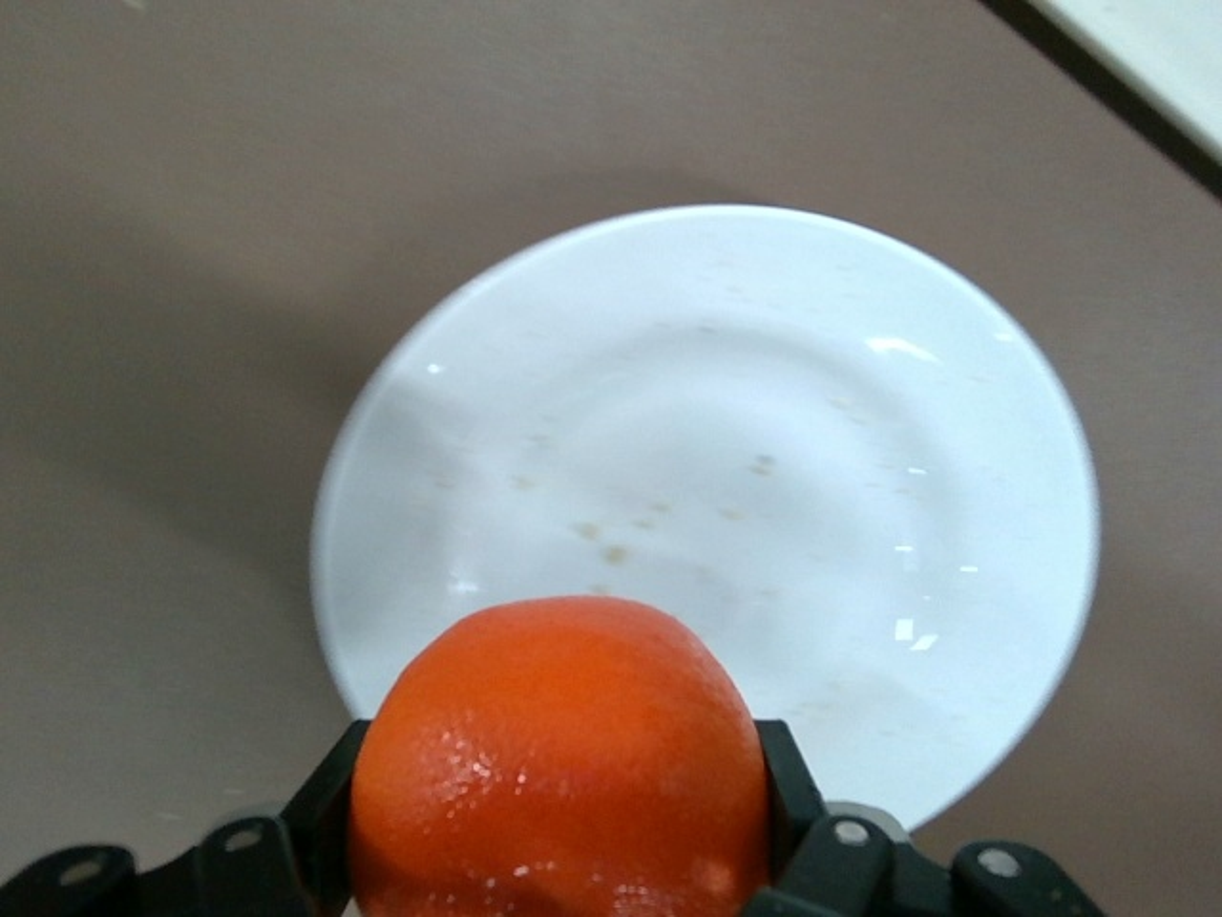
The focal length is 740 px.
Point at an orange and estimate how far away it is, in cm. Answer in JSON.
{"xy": [562, 759], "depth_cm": 11.6}
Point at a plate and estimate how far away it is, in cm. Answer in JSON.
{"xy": [753, 421], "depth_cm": 22.8}
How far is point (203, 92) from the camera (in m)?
0.198
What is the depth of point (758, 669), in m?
0.259
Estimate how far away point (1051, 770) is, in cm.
28.4
